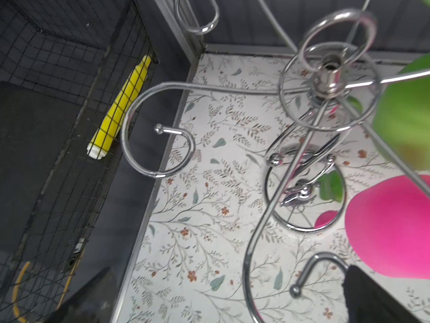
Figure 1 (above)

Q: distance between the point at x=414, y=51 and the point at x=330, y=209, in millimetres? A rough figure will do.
Roughly 361 mm in a straight line.
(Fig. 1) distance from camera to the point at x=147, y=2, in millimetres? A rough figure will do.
About 443 mm from the camera.
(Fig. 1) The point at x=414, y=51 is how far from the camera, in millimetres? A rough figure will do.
About 437 mm.
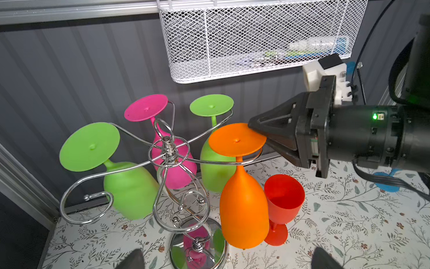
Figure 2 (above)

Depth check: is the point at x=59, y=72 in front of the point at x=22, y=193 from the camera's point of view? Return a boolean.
True
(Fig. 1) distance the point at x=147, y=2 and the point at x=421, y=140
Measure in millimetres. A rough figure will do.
Just about 487 mm.
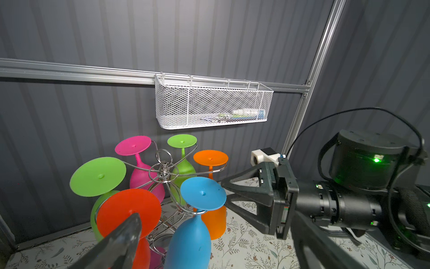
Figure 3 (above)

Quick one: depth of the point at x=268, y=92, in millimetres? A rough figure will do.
Depth: 519 mm.
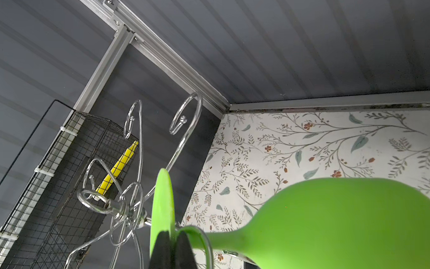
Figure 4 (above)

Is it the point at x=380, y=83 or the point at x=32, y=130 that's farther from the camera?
My answer is the point at x=380, y=83.
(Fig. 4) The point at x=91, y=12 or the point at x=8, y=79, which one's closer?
The point at x=8, y=79, it seems.
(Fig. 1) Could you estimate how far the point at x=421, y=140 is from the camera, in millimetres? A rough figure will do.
The depth is 197 mm.
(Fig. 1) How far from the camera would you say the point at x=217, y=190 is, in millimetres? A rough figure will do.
473 mm, roughly.
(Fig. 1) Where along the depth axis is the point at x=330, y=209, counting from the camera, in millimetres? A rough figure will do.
The depth is 398 mm.
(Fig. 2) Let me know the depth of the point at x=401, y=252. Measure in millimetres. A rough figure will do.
Depth: 423 mm.
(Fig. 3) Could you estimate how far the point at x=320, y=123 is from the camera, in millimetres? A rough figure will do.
Close to 786 mm.
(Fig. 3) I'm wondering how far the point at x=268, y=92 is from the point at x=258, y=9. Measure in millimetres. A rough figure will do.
Looks like 264 mm.
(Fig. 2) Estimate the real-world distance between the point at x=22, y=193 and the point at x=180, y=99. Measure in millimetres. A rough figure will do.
I'd say 463 mm.
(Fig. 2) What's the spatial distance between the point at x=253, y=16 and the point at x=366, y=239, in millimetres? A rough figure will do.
My estimate is 551 mm.
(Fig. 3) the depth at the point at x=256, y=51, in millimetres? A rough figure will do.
Looks like 576 mm.
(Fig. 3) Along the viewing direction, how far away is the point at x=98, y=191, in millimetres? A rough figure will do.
233 mm from the camera.
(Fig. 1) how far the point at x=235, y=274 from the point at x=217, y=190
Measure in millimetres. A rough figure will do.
147 mm or so.
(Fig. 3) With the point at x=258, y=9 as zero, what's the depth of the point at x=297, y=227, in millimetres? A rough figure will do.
Close to -427 mm.
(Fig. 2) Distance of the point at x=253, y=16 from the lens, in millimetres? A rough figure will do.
The depth is 345 mm.
